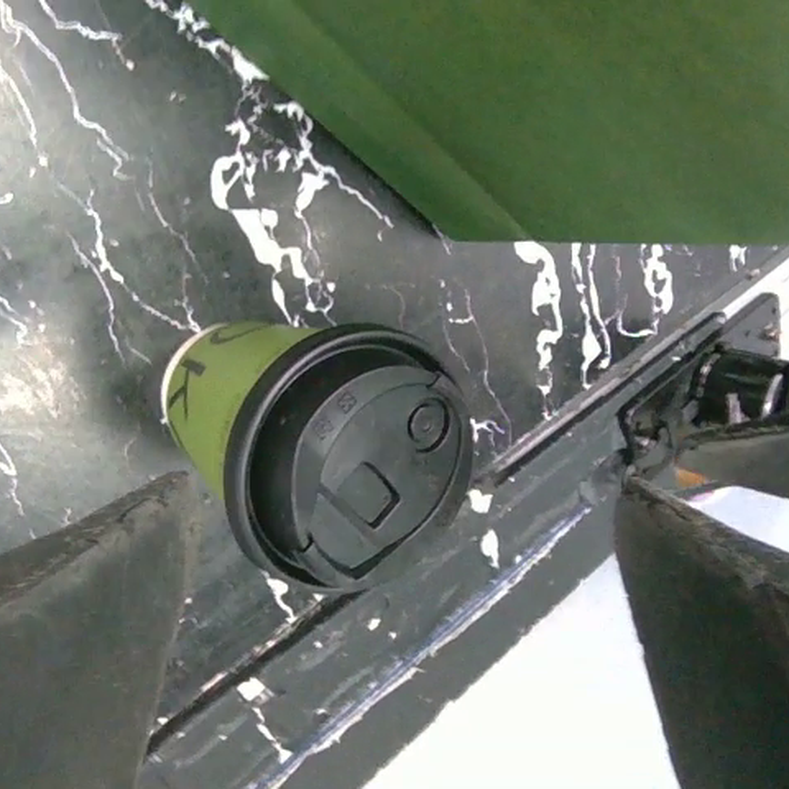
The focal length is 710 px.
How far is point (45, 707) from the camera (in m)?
0.087
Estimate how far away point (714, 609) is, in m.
0.100
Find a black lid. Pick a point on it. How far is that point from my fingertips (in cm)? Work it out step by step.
Where the fingertips would meet: pixel (404, 486), depth ≈ 14.9 cm
Black lid: pixel (349, 475), depth ≈ 21.2 cm
Ahead = object depth - fingertip depth = 21.2 - 14.9 = 6.3 cm
Right of the fingertips ≈ -1.8 cm
Down from the fingertips ≈ 0.4 cm
Distance = sqrt(ahead^2 + right^2 + down^2) = sqrt(6.3^2 + (-1.8)^2 + 0.4^2) = 6.6 cm
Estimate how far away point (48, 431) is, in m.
0.271
